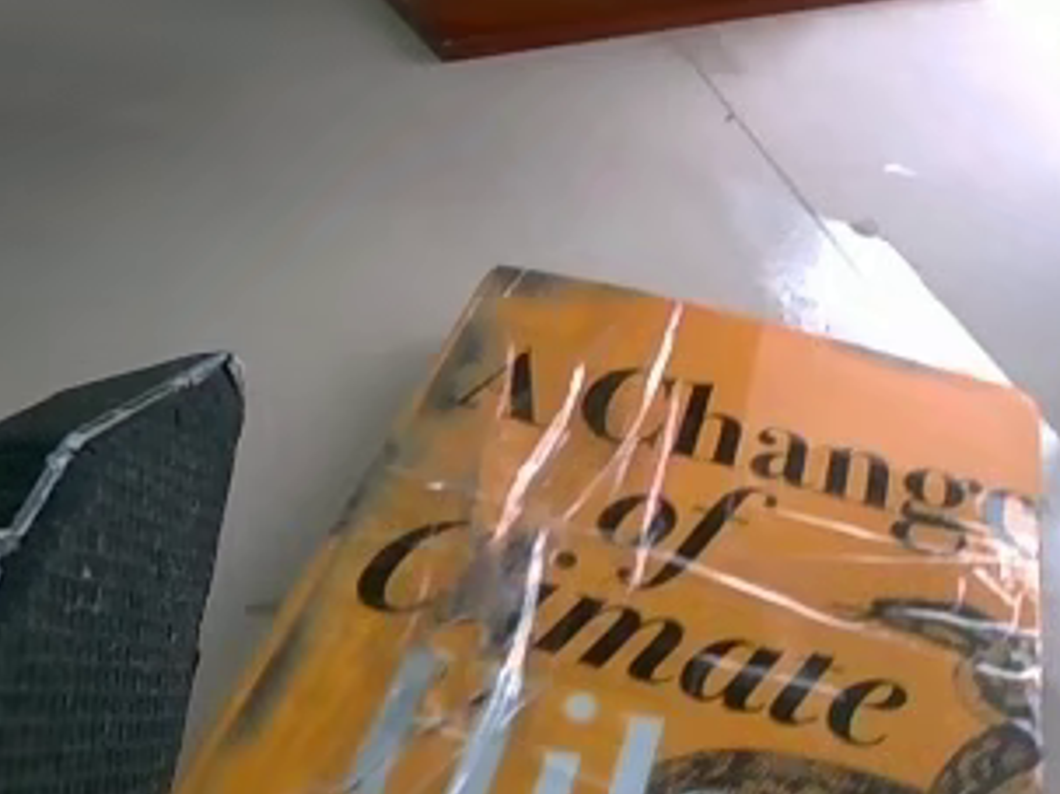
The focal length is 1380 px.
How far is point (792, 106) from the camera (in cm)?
47.0
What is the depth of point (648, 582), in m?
0.255
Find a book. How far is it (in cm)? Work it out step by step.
Position in the image: (620, 757)
Endpoints: (250, 675), (1037, 675)
Size in pixels = 1037 - 250 = 787 px
Physical size ≈ 13.8 cm
Distance from the camera = focal length · physical size / size in pixels = 1380 · 13.8 / 787 = 24.2 cm
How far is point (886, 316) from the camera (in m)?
0.369
